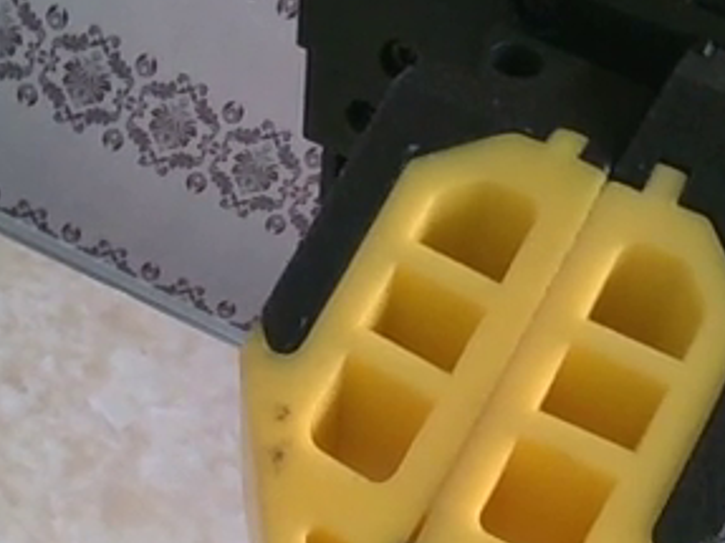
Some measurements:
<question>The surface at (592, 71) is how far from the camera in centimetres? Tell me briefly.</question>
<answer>Maybe 12.1 centimeters.</answer>
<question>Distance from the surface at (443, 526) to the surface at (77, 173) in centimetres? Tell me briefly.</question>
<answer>Just about 62.1 centimeters.</answer>
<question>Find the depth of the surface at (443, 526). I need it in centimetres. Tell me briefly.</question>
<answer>About 9.3 centimeters from the camera.</answer>
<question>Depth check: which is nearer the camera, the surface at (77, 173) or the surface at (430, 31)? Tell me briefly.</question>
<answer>Closer: the surface at (430, 31)</answer>
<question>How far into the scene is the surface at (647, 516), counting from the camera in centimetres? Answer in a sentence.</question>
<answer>I'd estimate 9.2 centimeters.</answer>
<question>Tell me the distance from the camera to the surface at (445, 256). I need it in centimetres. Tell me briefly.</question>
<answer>11.2 centimeters from the camera.</answer>
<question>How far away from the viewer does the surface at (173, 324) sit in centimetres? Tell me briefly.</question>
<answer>Roughly 61.4 centimeters from the viewpoint.</answer>
